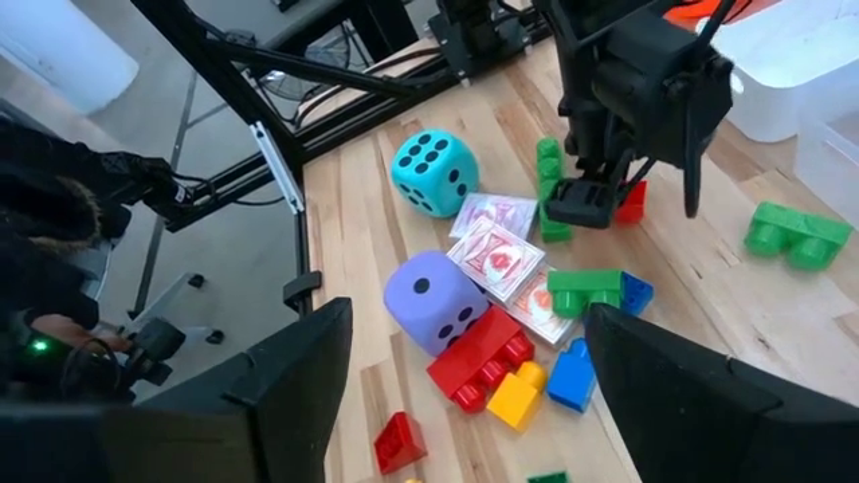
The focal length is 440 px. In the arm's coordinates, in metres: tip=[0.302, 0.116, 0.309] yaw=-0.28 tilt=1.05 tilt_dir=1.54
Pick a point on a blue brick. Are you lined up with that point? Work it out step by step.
Blue brick: pixel (573, 377)
Where the gripper would land if it went straight down: below the image
Offset right in the image ≈ -0.005 m
Offset up in the image ≈ 0.078 m
Image right, in the arm's axes = (cos(yaw), sin(yaw)) = (cos(-0.28), sin(-0.28)) = (0.961, -0.276)
Image up, in the arm's axes = (-sin(yaw), cos(yaw)) = (0.276, 0.961)
Move = offset right · image right + offset up · image up = -0.005 · (0.961, -0.276) + 0.078 · (0.276, 0.961) = (0.017, 0.076) m
Goal = tip + move = (0.302, 0.116) + (0.017, 0.076) = (0.319, 0.192) m
Distance to move = √(0.017² + 0.076²) = 0.078 m
Lined up (within 0.02 m)? 0.078 ≥ 0.02, so no
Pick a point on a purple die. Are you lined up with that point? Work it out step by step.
Purple die: pixel (436, 302)
Where the gripper would land if it went straight down: below the image
Offset right in the image ≈ -0.109 m
Offset up in the image ≈ 0.147 m
Image right, in the arm's axes = (cos(yaw), sin(yaw)) = (cos(-0.28), sin(-0.28)) = (0.961, -0.276)
Image up, in the arm's axes = (-sin(yaw), cos(yaw)) = (0.276, 0.961)
Move = offset right · image right + offset up · image up = -0.109 · (0.961, -0.276) + 0.147 · (0.276, 0.961) = (-0.064, 0.171) m
Goal = tip + move = (0.302, 0.116) + (-0.064, 0.171) = (0.238, 0.287) m
Distance to move = √((-0.064)² + 0.171²) = 0.183 m
Lined up (within 0.02 m)? 0.183 ≥ 0.02, so no
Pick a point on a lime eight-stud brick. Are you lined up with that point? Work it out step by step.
Lime eight-stud brick: pixel (795, 232)
Where the gripper would land if it went straight down: below the image
Offset right in the image ≈ 0.197 m
Offset up in the image ≈ 0.173 m
Image right, in the arm's axes = (cos(yaw), sin(yaw)) = (cos(-0.28), sin(-0.28)) = (0.961, -0.276)
Image up, in the arm's axes = (-sin(yaw), cos(yaw)) = (0.276, 0.961)
Move = offset right · image right + offset up · image up = 0.197 · (0.961, -0.276) + 0.173 · (0.276, 0.961) = (0.237, 0.112) m
Goal = tip + move = (0.302, 0.116) + (0.237, 0.112) = (0.539, 0.228) m
Distance to move = √(0.237² + 0.112²) = 0.262 m
Lined up (within 0.02 m)? 0.262 ≥ 0.02, so no
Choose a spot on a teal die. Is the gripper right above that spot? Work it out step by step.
Teal die: pixel (434, 167)
Where the gripper would land if it went straight down: below the image
Offset right in the image ≈ -0.108 m
Offset up in the image ≈ 0.320 m
Image right, in the arm's axes = (cos(yaw), sin(yaw)) = (cos(-0.28), sin(-0.28)) = (0.961, -0.276)
Image up, in the arm's axes = (-sin(yaw), cos(yaw)) = (0.276, 0.961)
Move = offset right · image right + offset up · image up = -0.108 · (0.961, -0.276) + 0.320 · (0.276, 0.961) = (-0.015, 0.337) m
Goal = tip + move = (0.302, 0.116) + (-0.015, 0.337) = (0.287, 0.453) m
Distance to move = √((-0.015)² + 0.337²) = 0.337 m
Lined up (within 0.02 m)? 0.337 ≥ 0.02, so no
